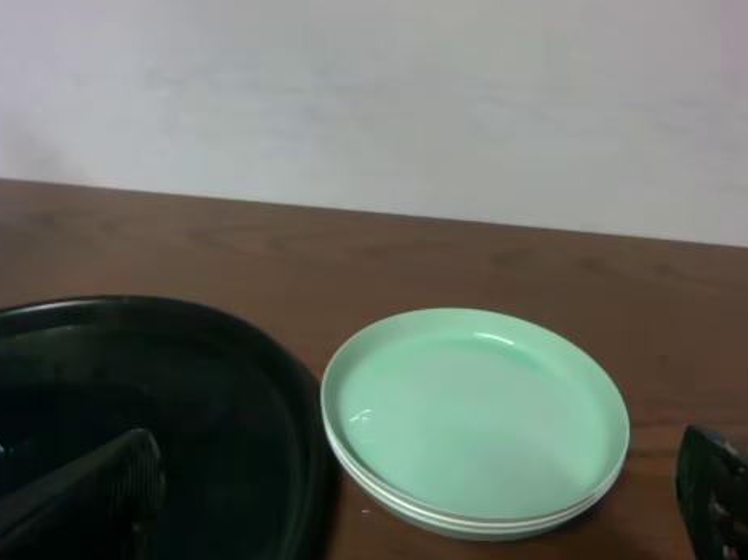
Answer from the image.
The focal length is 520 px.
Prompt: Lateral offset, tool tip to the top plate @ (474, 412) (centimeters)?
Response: 4 to the right

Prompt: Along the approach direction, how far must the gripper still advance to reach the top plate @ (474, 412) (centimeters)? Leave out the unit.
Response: 20

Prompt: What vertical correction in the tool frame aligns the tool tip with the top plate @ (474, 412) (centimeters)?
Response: 14 down

